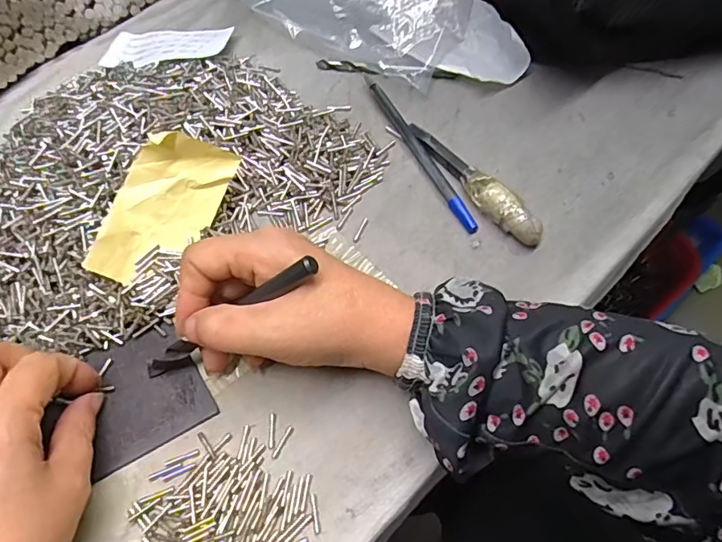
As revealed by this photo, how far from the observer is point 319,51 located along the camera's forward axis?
376 mm

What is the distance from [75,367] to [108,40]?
0.27 metres

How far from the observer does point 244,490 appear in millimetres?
251

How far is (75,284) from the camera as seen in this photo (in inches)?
11.44

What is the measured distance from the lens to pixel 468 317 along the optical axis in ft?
0.75

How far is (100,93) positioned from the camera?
0.34 meters

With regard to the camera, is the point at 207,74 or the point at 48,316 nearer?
the point at 48,316

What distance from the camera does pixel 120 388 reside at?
10.80 inches

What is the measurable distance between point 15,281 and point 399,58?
0.28 m

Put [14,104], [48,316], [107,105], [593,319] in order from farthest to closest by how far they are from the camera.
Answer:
1. [14,104]
2. [107,105]
3. [48,316]
4. [593,319]

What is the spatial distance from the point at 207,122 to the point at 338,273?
0.520ft

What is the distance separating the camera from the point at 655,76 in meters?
0.36

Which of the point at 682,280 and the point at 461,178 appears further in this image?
the point at 682,280

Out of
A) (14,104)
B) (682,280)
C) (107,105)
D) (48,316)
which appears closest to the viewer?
(48,316)

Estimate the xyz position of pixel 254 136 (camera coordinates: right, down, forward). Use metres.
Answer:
(-0.069, -0.088, 0.328)

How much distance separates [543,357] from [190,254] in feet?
0.56

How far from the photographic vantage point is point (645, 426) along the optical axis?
21.4 centimetres

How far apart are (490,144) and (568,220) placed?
7.3 cm

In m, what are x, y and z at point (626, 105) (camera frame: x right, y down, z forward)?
(0.185, -0.115, 0.352)

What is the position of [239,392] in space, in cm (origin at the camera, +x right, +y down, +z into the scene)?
(-6.5, 6.5, 27.3)

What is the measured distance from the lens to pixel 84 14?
0.37m

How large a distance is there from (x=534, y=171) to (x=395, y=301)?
15.6cm

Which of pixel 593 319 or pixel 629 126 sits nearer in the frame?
pixel 593 319
